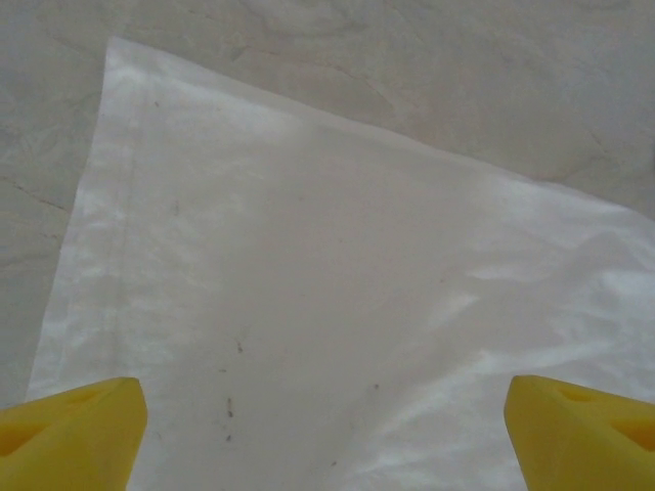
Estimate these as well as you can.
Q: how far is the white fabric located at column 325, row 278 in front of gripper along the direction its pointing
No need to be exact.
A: Approx. 13 centimeters.
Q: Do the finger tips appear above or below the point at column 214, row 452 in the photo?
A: Above.
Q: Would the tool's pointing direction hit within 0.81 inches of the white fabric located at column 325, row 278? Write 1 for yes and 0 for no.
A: 0
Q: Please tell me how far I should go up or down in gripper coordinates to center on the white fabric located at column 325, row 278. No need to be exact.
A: Down 4 centimeters.
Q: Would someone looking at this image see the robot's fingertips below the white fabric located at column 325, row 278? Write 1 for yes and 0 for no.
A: 1.
